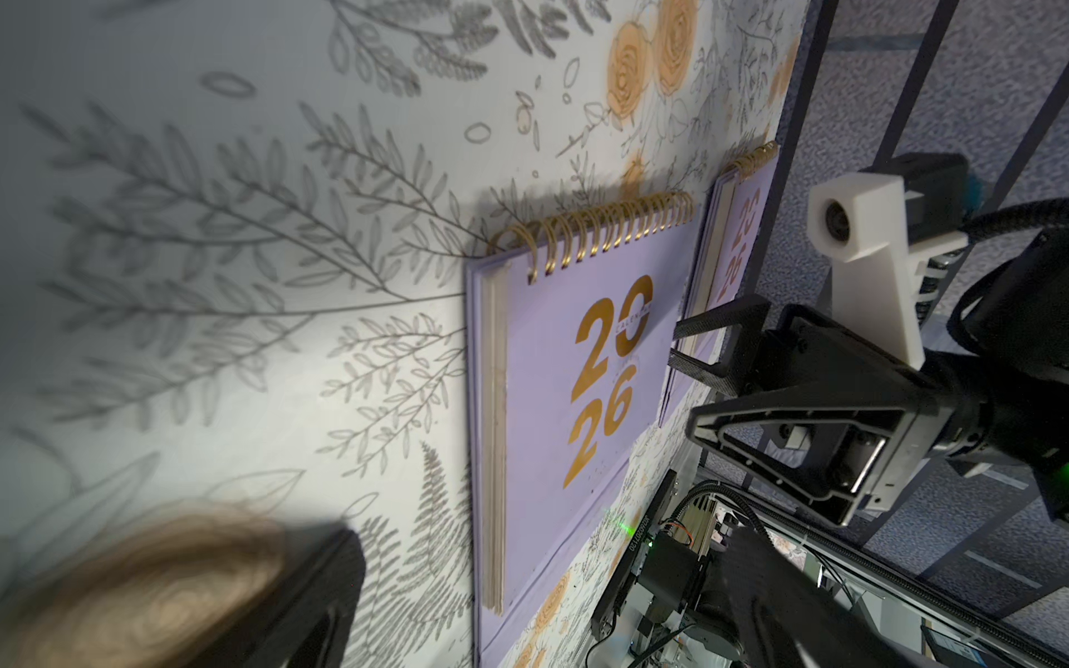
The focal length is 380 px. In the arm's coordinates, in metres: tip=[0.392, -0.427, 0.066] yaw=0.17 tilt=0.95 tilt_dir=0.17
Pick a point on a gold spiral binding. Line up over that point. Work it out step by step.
Gold spiral binding: pixel (625, 221)
Spot straight below the gripper: (437, 471)
Gap right in the image ≈ 0.092 m
Gap up in the image ≈ 0.057 m
Image right, in the arm's axes = (cos(yaw), sin(yaw)) = (cos(0.17), sin(0.17)) = (0.986, 0.169)
Image up, in the arm's axes = (-sin(yaw), cos(yaw)) = (-0.169, 0.986)
Move = gap right * image right + gap up * image up = 0.092 * (0.986, 0.169) + 0.057 * (-0.169, 0.986) = (0.081, 0.072) m
New position = tip + move = (0.392, -0.427) + (0.081, 0.072) = (0.473, -0.355) m
Length of the move = sqrt(0.081^2 + 0.072^2) = 0.108 m
Lined up to begin with (within 0.02 m)? 0.108 >= 0.02, so no
